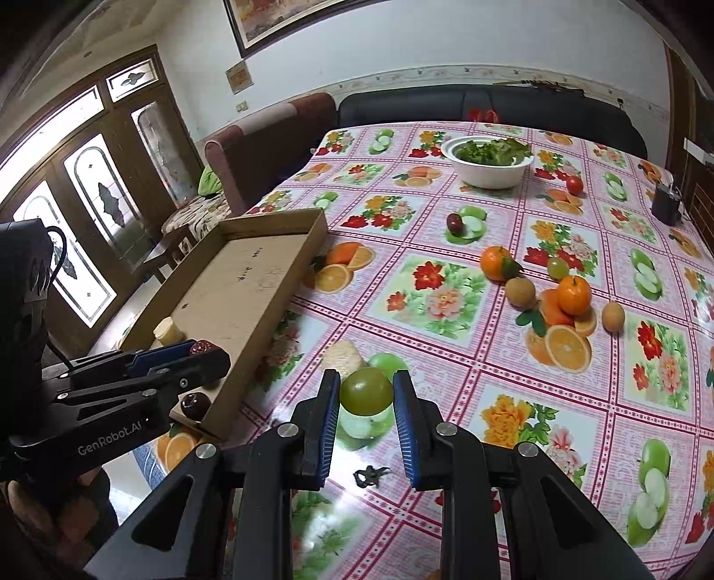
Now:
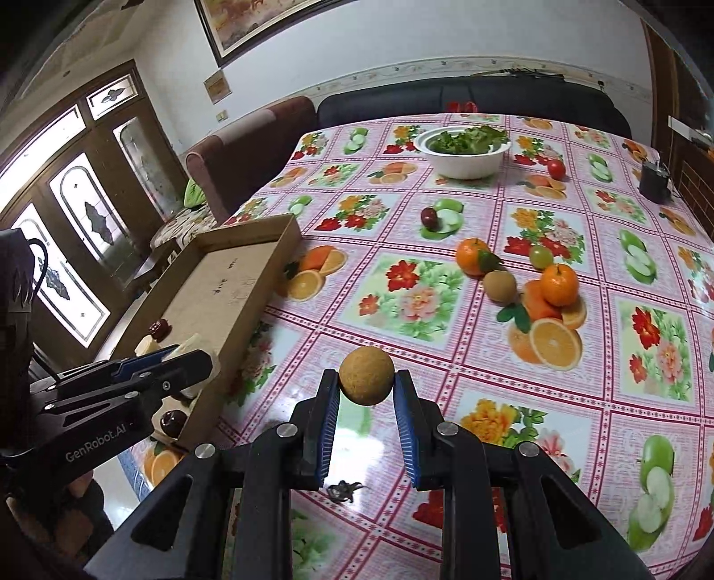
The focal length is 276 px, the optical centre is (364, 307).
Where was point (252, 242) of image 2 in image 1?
[278, 233]
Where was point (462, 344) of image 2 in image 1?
[484, 343]
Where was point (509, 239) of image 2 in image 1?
[528, 249]
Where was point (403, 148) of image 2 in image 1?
[428, 153]
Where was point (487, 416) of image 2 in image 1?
[505, 410]
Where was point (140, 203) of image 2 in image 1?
[154, 187]
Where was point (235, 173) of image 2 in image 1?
[253, 165]
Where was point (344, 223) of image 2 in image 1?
[371, 222]
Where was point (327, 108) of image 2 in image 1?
[349, 106]
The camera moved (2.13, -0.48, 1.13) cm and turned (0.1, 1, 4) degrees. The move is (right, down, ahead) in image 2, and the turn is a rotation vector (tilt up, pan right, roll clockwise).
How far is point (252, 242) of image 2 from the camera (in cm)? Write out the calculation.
In image 1: (278, 233)
Lens distortion: too large to triangulate
Estimated depth ~ 37.6 cm
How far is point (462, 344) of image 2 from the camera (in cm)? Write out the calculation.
In image 1: (484, 343)
Lens distortion: too large to triangulate
Estimated depth ~ 19.7 cm
